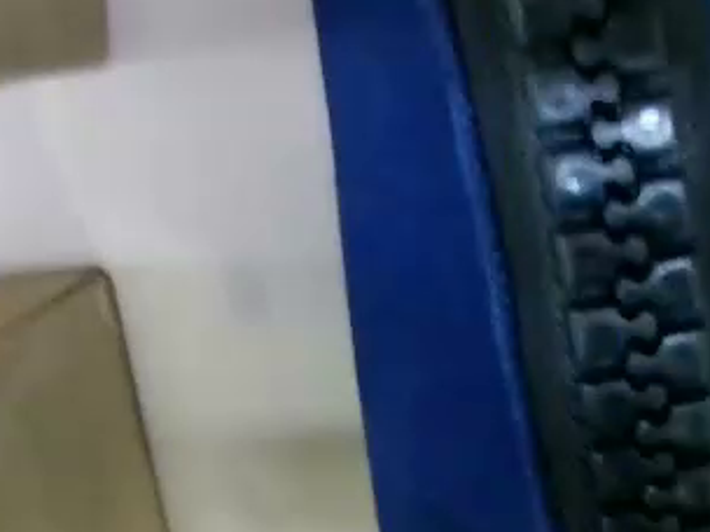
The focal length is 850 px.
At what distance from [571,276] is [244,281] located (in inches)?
4.24

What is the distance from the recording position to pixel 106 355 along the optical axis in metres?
0.193

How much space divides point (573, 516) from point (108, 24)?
144 millimetres

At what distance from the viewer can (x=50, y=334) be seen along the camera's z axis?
172 millimetres

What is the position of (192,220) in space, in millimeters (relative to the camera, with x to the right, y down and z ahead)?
(-36, -11, 189)

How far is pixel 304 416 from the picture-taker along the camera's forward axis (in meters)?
0.196

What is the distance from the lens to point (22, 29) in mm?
153

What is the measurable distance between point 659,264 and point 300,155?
0.337 ft

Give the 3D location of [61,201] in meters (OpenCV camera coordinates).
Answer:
(-0.070, -0.016, 0.195)

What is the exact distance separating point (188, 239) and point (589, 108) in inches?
4.74

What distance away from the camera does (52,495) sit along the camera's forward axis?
0.161 m

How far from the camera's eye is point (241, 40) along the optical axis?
0.582 feet

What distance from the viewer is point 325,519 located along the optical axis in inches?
7.94

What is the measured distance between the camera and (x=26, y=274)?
202mm

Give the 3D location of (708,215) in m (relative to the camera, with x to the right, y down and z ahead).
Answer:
(0.040, -0.006, 0.091)

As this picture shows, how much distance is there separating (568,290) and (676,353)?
0.015m

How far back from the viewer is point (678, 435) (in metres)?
0.095

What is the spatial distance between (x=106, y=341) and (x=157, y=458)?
0.113 ft
